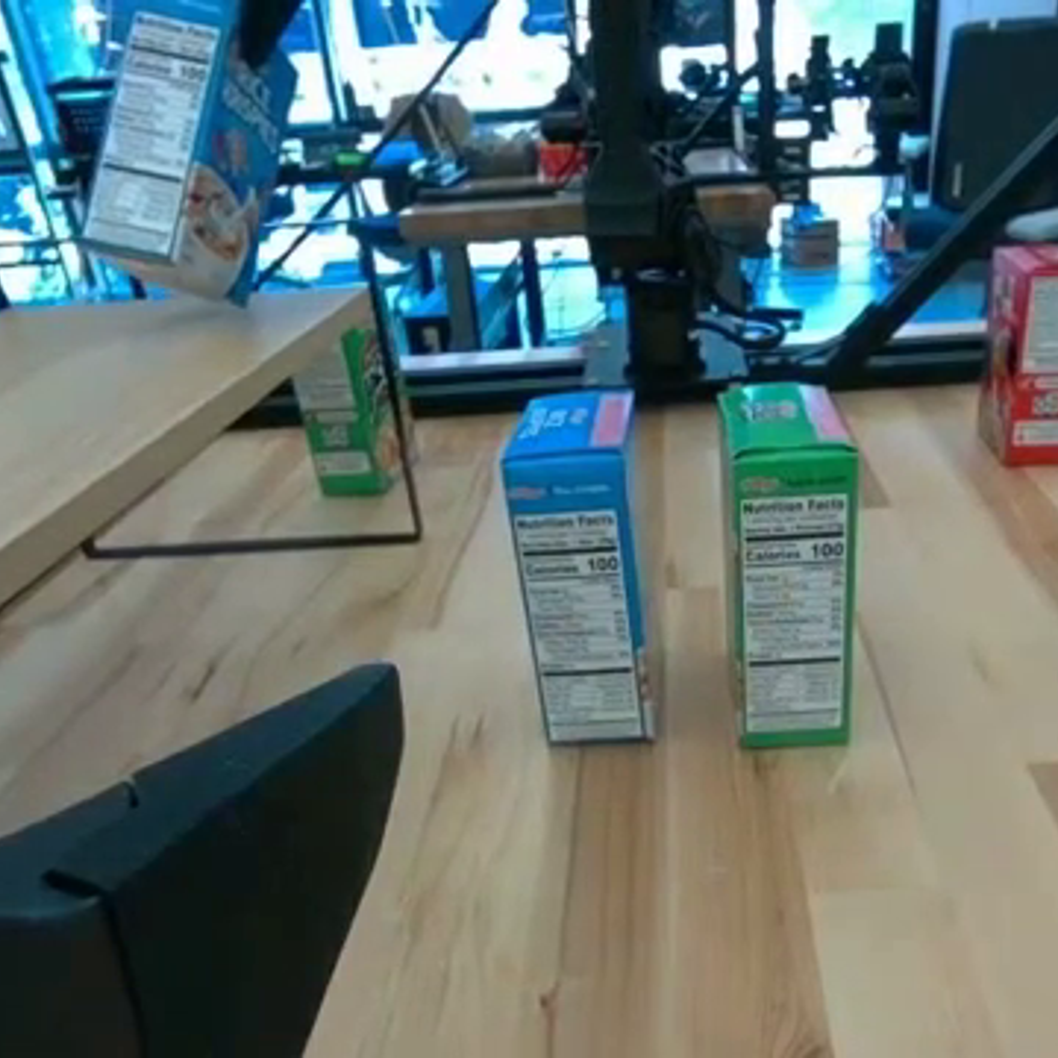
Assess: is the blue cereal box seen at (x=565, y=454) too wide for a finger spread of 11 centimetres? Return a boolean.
false

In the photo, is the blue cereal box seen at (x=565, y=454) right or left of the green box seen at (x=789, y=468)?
left

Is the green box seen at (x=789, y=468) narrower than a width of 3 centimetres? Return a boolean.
false

